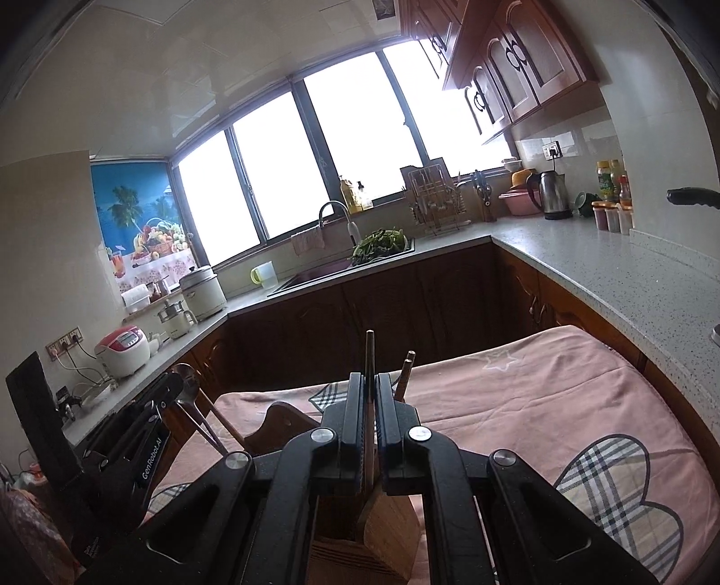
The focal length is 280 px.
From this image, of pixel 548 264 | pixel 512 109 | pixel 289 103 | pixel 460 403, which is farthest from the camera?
pixel 289 103

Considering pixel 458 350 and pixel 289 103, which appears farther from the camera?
pixel 289 103

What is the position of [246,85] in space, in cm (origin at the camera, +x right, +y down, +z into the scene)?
(-86.6, -161.5, 137.5)

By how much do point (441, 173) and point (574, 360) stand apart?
1317 mm

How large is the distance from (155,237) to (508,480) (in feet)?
7.841

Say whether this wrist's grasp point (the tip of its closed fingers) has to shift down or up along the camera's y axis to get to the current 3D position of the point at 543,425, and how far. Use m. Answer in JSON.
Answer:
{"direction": "down", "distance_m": 0.104}

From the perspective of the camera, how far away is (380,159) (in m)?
1.696

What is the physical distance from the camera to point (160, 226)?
1.718 meters

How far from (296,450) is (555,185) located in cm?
134.2

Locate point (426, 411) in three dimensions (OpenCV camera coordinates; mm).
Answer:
(87, 148, 372)

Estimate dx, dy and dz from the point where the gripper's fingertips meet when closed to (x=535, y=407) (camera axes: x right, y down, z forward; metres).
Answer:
(0.218, 0.091, 0.164)

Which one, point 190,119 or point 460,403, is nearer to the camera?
point 460,403

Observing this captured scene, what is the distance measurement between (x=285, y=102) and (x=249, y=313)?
160.3 centimetres

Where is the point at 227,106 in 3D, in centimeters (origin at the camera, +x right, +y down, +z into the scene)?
(-109.6, -159.2, 154.5)

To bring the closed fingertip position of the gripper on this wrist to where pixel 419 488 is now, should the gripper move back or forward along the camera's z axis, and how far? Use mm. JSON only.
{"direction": "back", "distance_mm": 63}

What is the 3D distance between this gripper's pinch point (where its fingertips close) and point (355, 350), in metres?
1.275

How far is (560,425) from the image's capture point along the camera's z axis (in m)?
0.248

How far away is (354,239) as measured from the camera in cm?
158.3

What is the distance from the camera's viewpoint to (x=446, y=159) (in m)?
1.613

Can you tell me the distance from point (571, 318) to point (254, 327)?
4.683 ft

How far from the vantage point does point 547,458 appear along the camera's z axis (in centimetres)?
22.0

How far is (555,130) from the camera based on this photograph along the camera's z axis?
921mm

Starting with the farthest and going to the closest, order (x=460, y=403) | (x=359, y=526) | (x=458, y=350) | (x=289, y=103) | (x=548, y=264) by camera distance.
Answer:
(x=289, y=103), (x=458, y=350), (x=548, y=264), (x=460, y=403), (x=359, y=526)

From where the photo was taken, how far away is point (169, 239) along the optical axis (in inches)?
71.00

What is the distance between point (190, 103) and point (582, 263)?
7.502 ft

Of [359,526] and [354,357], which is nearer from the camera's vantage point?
[359,526]

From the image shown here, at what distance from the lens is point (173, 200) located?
1876 mm
